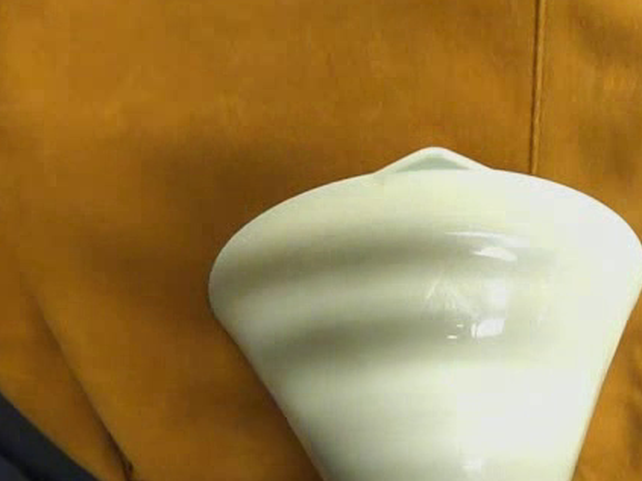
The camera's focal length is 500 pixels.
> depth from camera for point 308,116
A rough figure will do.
I'd estimate 0.10 m.
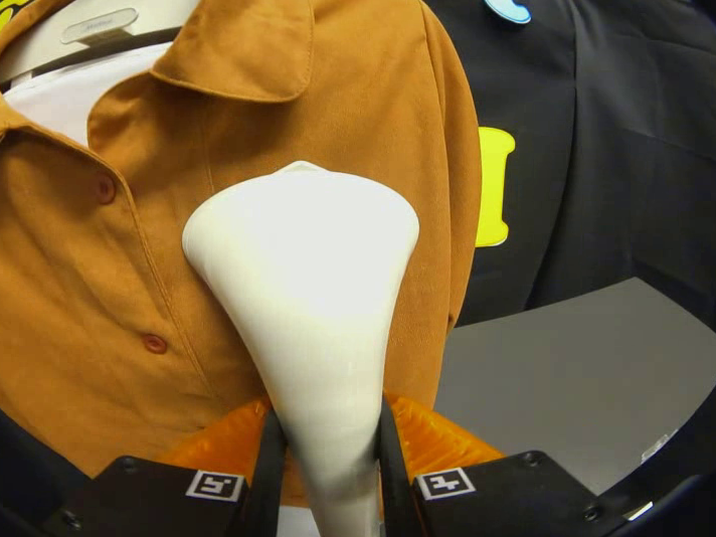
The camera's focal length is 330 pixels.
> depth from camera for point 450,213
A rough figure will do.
I'd estimate 0.18 m.
